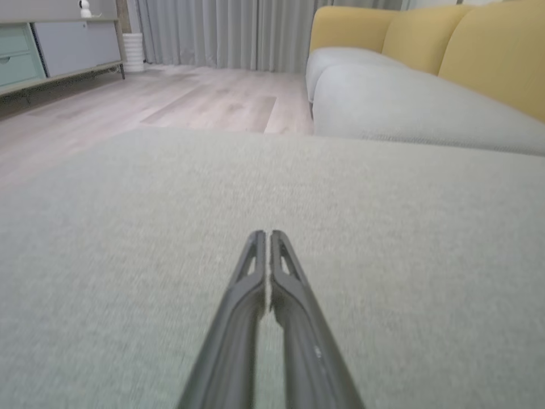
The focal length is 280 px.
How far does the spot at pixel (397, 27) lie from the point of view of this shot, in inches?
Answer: 84.7
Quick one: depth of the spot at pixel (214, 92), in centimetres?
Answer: 229.0
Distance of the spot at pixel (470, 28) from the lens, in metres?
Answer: 1.212
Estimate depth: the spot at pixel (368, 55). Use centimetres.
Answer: 185.4
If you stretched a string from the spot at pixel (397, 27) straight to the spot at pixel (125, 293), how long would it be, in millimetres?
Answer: 2646
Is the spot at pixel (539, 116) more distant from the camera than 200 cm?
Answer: No.
